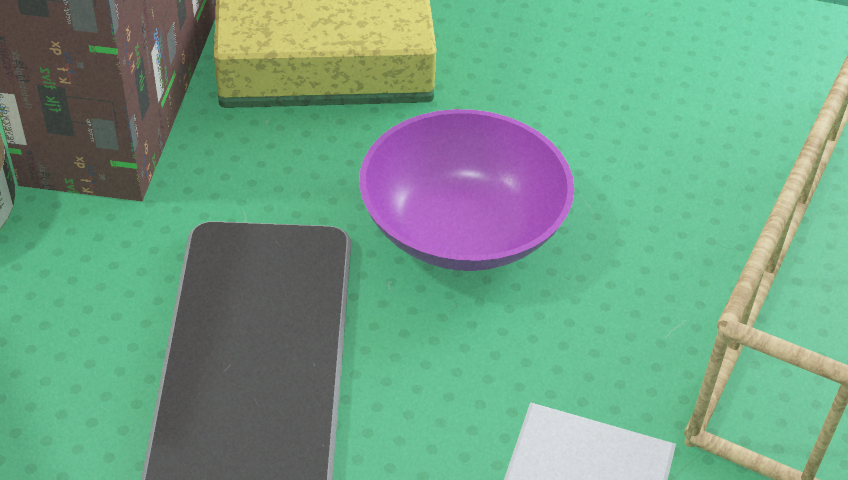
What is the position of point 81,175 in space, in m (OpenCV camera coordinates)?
(-0.160, -0.030, 0.629)

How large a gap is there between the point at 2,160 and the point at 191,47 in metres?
0.12

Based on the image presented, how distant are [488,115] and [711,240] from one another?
0.395ft

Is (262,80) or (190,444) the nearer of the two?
(190,444)

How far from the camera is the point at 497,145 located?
64.7cm

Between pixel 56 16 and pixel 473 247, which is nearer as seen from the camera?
pixel 56 16

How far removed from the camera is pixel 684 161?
669 mm

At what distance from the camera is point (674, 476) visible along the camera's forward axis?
54.3cm

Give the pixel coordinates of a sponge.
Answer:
(323, 52)

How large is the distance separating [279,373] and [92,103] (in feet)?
0.49

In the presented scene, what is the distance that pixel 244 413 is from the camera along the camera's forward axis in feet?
1.79

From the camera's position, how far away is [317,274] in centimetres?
59.9

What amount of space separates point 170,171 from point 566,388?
0.22m

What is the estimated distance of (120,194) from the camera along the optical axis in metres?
0.64

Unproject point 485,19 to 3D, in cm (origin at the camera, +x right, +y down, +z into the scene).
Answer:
(3.4, -12.1, 74.2)

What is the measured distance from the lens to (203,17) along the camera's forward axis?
0.71m

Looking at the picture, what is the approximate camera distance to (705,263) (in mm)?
623

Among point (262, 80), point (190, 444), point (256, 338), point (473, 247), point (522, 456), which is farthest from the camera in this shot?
point (262, 80)
